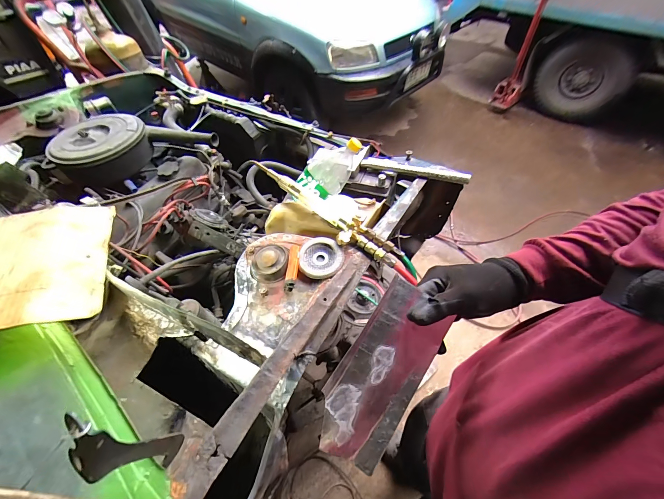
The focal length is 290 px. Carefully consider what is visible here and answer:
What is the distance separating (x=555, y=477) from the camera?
0.729 feet

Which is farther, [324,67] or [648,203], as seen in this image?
[324,67]

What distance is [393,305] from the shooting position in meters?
0.37

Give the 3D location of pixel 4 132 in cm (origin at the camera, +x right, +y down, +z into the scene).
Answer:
(-98.9, -35.3, 87.5)

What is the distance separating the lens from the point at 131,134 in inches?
31.07

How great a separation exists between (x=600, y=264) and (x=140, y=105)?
1.48 metres

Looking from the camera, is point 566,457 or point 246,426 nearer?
point 566,457

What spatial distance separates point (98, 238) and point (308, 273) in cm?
31.1

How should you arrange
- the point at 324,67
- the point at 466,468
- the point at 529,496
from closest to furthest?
the point at 529,496
the point at 466,468
the point at 324,67

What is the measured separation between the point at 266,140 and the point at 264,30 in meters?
1.53

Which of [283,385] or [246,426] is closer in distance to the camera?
[246,426]

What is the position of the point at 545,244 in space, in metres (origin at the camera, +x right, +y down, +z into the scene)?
(0.270, -0.006, 0.366)

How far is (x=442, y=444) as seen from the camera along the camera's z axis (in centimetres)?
38.6

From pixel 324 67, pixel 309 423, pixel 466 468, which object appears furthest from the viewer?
pixel 324 67

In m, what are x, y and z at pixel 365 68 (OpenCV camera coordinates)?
(0.272, -1.484, 2.372)

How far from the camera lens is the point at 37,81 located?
1.70 meters

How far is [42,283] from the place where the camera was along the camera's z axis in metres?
0.35

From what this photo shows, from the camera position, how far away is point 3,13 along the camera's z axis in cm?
143.7

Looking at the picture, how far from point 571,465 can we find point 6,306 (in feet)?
1.86

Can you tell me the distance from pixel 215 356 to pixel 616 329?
19.12 inches

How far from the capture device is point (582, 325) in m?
0.24

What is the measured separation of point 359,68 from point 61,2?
181.6 centimetres

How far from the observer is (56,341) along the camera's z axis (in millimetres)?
385
